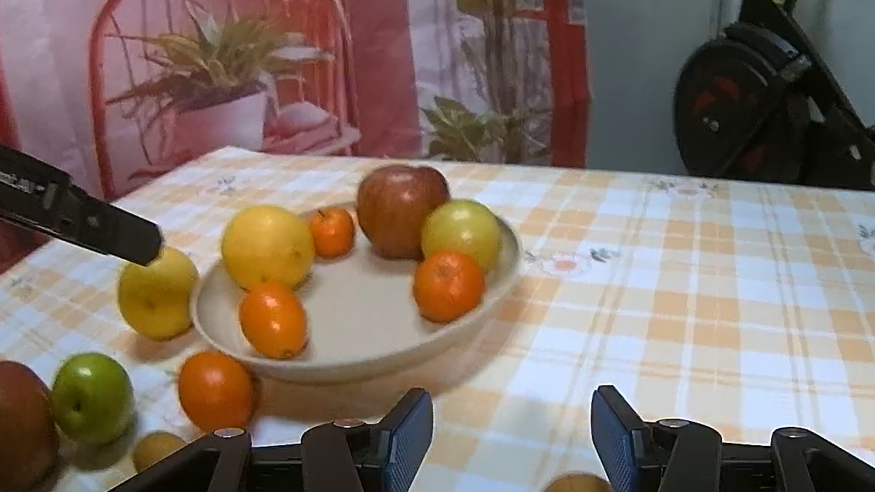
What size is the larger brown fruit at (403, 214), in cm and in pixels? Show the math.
True size: about 5.9 cm
Edge pixels: (403, 165), (403, 258)
Size in the image = 258 - 165 = 93 px
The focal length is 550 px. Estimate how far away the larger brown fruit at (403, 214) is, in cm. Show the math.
Distance = focal length * true size / size in the image = 550 * 5.9 / 93 = 34.9 cm
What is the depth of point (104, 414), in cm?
19.7
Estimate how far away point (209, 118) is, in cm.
68.9
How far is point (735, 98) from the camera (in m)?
1.237
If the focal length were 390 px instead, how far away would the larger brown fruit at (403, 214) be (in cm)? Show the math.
Distance = focal length * true size / size in the image = 390 * 5.9 / 93 = 24.7 cm
